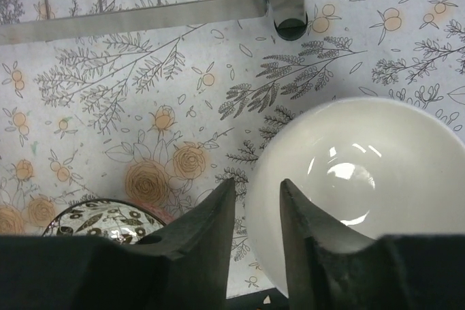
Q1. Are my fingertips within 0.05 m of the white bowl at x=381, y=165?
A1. no

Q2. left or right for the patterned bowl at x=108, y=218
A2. Left, judging by the image.

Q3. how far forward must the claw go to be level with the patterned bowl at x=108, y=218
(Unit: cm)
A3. Estimated 1.9 cm.

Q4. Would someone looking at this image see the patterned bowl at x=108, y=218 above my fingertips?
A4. No.

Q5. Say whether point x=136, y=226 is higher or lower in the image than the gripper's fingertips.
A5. Point x=136, y=226 is lower in the image.

